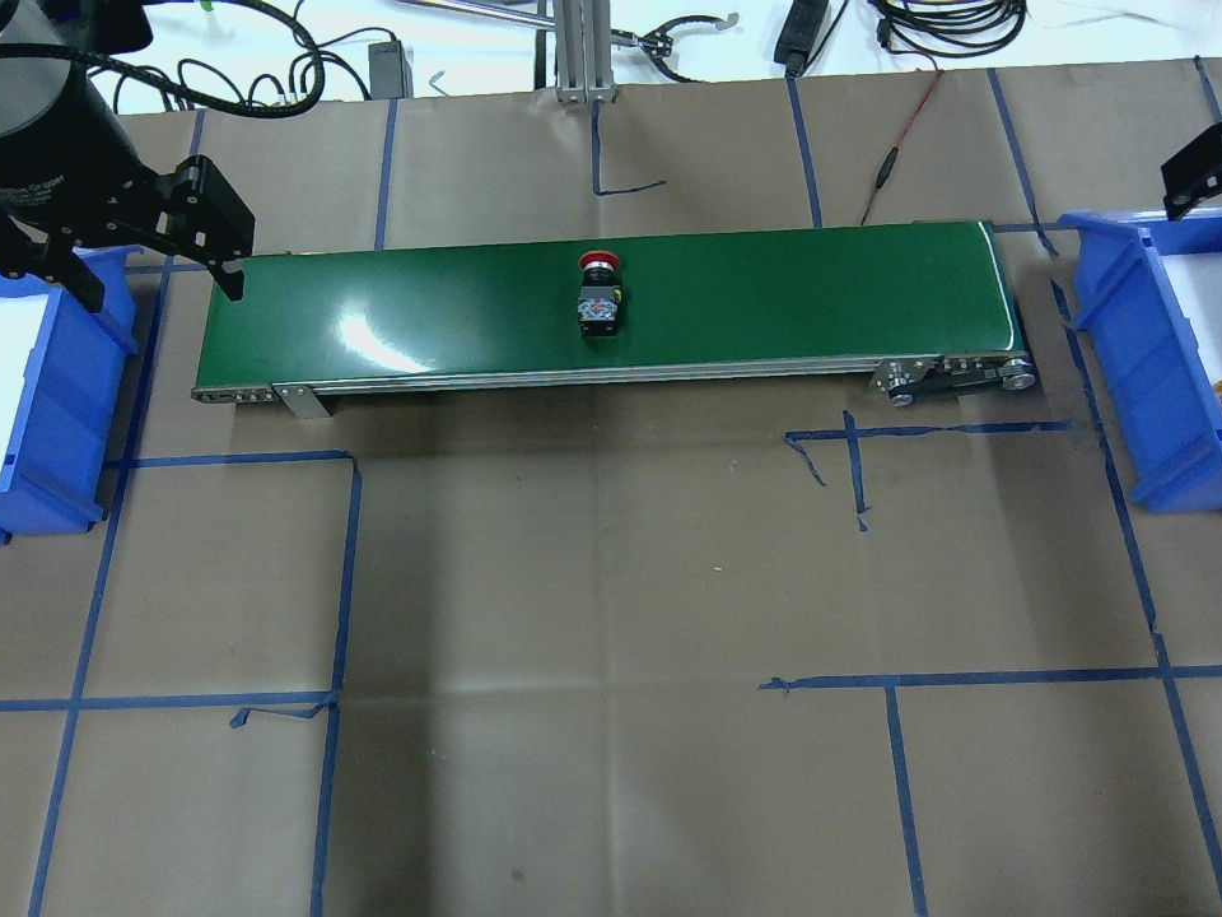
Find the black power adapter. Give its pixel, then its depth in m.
(390, 68), 1.209 m
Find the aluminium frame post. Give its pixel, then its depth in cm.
(582, 28), 97.4 cm
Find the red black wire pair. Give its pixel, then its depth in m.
(889, 162), 1.008 m
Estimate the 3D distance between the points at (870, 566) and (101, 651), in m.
0.719
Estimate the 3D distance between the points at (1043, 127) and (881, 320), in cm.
39.5
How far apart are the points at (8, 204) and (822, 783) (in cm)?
69.9
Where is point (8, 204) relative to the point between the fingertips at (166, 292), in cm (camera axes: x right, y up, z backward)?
-1.8, 2.0, 13.0
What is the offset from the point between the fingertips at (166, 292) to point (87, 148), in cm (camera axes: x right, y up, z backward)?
2.7, 4.4, 13.9
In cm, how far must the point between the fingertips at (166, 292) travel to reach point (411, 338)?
31.1
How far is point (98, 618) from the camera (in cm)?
83.6
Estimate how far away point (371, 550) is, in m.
0.852
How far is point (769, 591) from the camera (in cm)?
81.3
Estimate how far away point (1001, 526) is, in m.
0.830
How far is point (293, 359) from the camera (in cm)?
86.4
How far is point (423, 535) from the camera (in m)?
0.857
